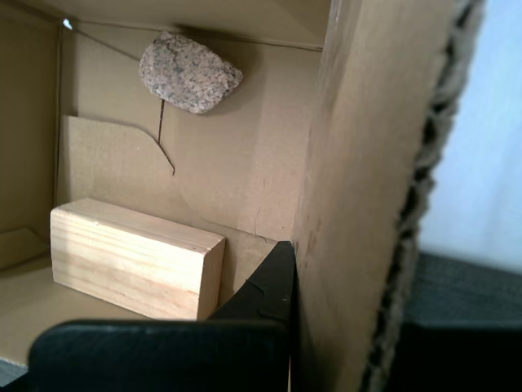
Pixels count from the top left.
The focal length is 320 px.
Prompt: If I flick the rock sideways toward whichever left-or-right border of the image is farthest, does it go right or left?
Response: Right.

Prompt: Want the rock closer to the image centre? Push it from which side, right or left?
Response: Left.

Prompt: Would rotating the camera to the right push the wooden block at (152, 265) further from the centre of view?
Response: Yes.

